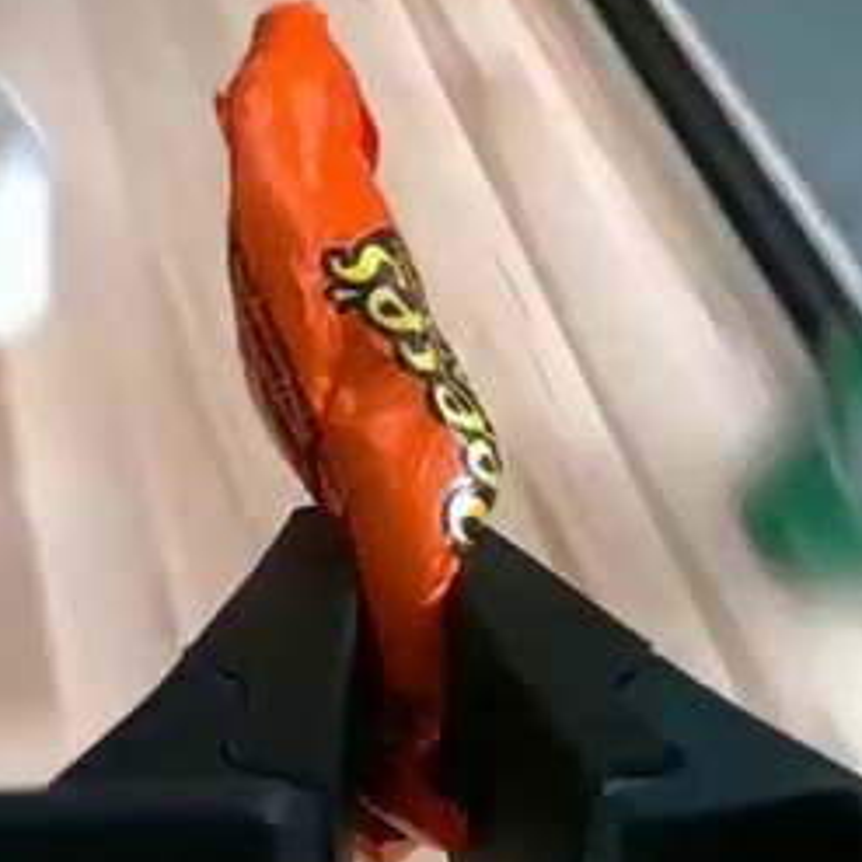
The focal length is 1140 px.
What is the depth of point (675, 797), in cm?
5.6
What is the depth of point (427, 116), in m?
0.534
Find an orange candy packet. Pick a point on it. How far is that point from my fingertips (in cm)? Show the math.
Where the fingertips would meet: pixel (403, 556), depth ~ 10.9 cm
Orange candy packet: pixel (361, 385), depth ~ 9.5 cm
Ahead = object depth - fingertip depth = 9.5 - 10.9 = -1.4 cm
Right of the fingertips ~ -0.5 cm
Down from the fingertips ~ -1.7 cm
Straight-line distance = sqrt(ahead**2 + right**2 + down**2) = sqrt((-1.4)**2 + (-0.5)**2 + (-1.7)**2) = 2.3 cm
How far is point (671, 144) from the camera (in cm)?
53.0
